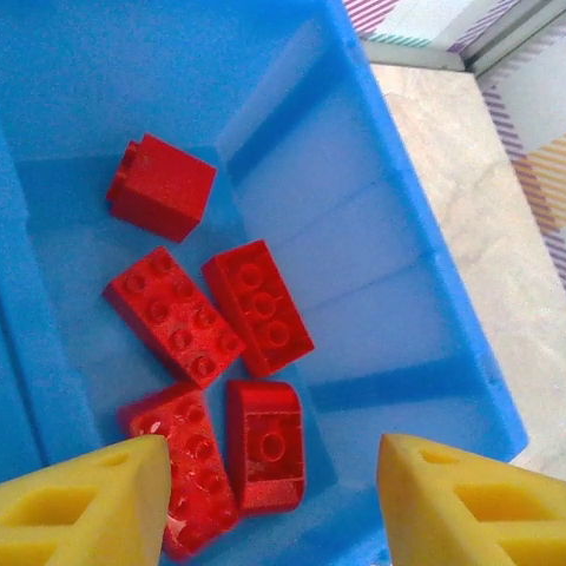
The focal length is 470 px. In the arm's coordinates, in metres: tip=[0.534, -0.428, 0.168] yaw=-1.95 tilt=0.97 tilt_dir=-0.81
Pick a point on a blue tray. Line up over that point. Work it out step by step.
Blue tray: pixel (300, 177)
Spot straight below the gripper: (113, 469)
Error right in the picture ≈ 0.058 m
Error up in the picture ≈ 0.130 m
Picture right, in the arm's axes = (cos(yaw), sin(yaw)) = (cos(-1.95), sin(-1.95)) = (-0.370, -0.929)
Picture up, in the arm's axes = (-sin(yaw), cos(yaw)) = (0.929, -0.370)
Move = error right × picture right + error up × picture up = 0.058 × (-0.370, -0.929) + 0.130 × (0.929, -0.370) = (0.099, -0.102) m
Goal = tip + move = (0.534, -0.428) + (0.099, -0.102) = (0.633, -0.530) m
Distance to move = √(0.099² + (-0.102)²) = 0.142 m
Lined up to begin with (within 0.02 m)? 0.142 ≥ 0.02, so no
